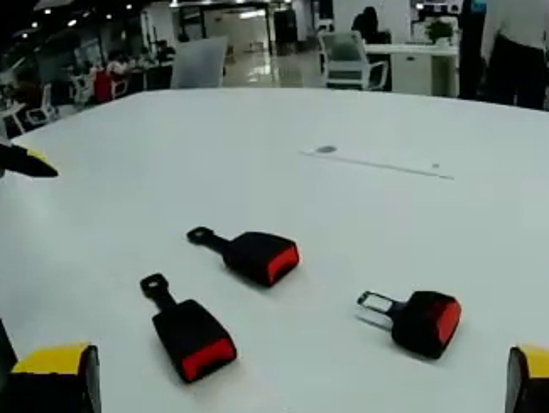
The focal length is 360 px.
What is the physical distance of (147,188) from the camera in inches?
24.86

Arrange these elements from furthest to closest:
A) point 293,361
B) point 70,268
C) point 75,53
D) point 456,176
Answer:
point 75,53 → point 456,176 → point 70,268 → point 293,361

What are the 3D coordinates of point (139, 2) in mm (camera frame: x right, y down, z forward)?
(-2725, -4004, 5892)

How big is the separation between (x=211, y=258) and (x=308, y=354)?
182 millimetres

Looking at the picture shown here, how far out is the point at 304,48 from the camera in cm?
581.9

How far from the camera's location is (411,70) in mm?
3203

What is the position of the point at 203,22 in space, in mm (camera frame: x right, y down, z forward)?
(-1348, -3398, 5940)

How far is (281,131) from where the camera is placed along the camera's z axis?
0.87 metres

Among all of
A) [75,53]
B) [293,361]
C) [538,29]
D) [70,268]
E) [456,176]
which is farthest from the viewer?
[75,53]

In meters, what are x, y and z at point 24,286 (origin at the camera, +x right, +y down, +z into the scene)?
(-0.330, 0.108, 0.378)

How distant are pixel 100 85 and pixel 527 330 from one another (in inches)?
210.71

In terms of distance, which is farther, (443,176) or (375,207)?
(443,176)

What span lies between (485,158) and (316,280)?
43.9 cm

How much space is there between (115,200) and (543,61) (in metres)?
2.61

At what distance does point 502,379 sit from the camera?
20.3cm

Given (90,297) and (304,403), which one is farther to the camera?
(90,297)

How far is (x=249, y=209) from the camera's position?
50.8cm

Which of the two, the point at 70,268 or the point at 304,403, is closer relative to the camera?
the point at 304,403

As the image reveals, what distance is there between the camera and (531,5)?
1652 millimetres

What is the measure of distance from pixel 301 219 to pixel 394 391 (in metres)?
0.27

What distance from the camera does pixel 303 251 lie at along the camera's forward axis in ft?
1.31

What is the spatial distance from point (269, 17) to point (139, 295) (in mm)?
6404

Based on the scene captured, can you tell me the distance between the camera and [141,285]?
363 millimetres
